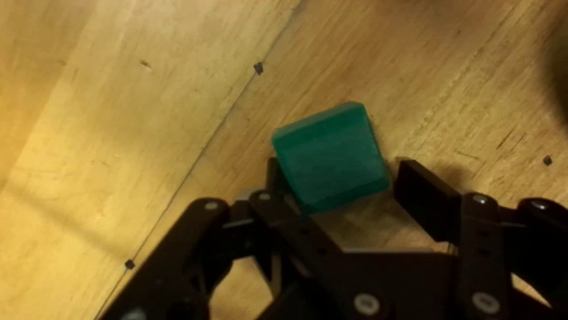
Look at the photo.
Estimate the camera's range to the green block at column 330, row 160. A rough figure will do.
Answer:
around 15cm
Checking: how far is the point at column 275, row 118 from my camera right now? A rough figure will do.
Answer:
around 17cm
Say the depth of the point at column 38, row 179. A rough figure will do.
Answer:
around 19cm
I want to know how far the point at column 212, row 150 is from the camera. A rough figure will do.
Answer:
around 18cm
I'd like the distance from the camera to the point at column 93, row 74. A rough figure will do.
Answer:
around 18cm
